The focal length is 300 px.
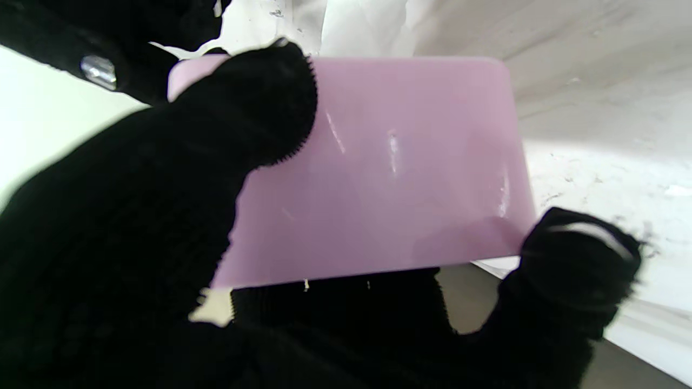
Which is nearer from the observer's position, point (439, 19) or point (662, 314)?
point (439, 19)

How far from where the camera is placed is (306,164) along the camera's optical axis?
94mm

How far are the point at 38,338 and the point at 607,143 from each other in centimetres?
24.1

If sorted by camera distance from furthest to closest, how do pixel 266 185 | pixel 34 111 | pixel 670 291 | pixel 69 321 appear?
1. pixel 34 111
2. pixel 670 291
3. pixel 266 185
4. pixel 69 321

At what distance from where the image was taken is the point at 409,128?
0.319 ft

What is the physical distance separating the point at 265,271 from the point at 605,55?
0.180 meters

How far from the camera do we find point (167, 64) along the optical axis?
20.3 cm

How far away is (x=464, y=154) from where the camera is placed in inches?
3.84

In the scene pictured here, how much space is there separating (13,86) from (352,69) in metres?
0.681

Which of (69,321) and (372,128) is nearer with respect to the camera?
(69,321)

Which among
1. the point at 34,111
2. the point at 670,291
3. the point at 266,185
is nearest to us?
the point at 266,185

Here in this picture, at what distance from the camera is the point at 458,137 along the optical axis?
0.321ft

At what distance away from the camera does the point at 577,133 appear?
0.178 metres

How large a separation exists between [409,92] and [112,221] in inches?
3.44

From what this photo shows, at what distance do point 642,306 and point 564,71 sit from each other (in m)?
0.237

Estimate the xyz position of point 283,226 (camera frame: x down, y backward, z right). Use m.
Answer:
(0.009, -0.094, -0.019)

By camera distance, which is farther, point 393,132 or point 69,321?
point 393,132

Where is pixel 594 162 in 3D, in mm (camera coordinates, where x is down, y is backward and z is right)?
(-23, -184, 159)

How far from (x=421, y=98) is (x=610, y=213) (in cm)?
19.8

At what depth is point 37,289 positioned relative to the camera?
41mm

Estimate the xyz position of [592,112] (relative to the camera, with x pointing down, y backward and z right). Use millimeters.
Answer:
(-48, -162, 139)

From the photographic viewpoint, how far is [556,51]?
0.151 meters

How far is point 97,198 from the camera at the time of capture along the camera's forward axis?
46 mm
